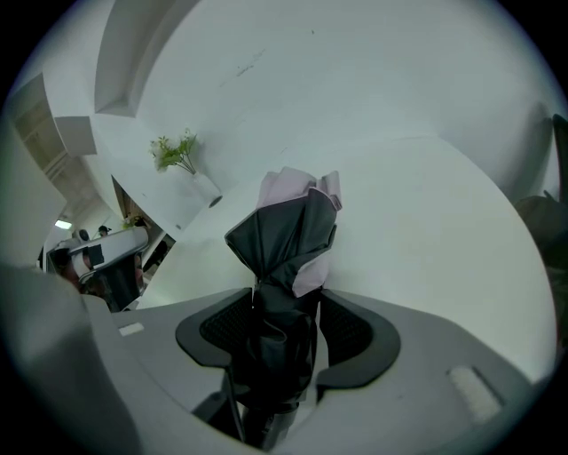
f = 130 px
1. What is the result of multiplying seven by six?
Forty-two
2. Which would the camera see as farther away: the spot at [394, 182] or the spot at [365, 140]?
The spot at [365, 140].
3. What's the camera's distance to the folded umbrella at pixel [288, 239]?
10.1 centimetres.
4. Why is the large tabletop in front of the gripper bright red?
The tabletop is not red; it is white.
5. Camera distance of the spot at [201, 187]?
46.2 centimetres.
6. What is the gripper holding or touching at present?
A folded black and pale pink umbrella
7. Depth comparison between the spot at [184, 248] and the spot at [326, 107]: which is farther?
The spot at [184, 248].
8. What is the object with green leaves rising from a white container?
A plant in a white vase
